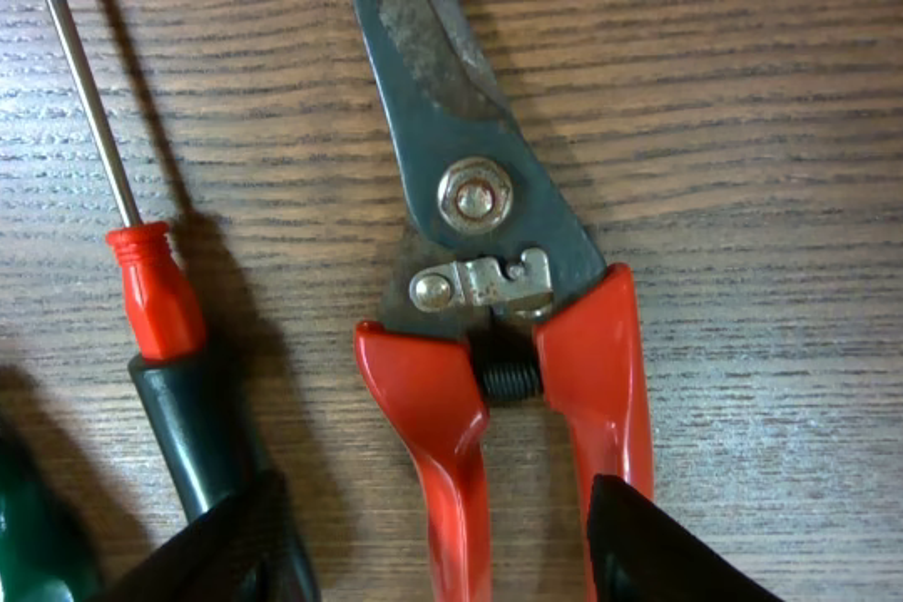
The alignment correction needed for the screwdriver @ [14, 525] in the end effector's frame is 3.5 inches left and 0.7 inches down.
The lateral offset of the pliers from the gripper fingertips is 0.4 inches right.
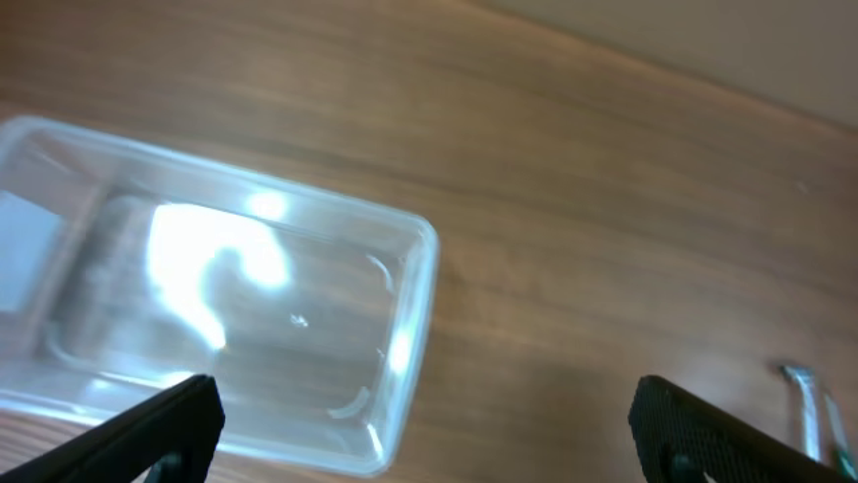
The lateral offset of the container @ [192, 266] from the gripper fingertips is 8.5 inches left.
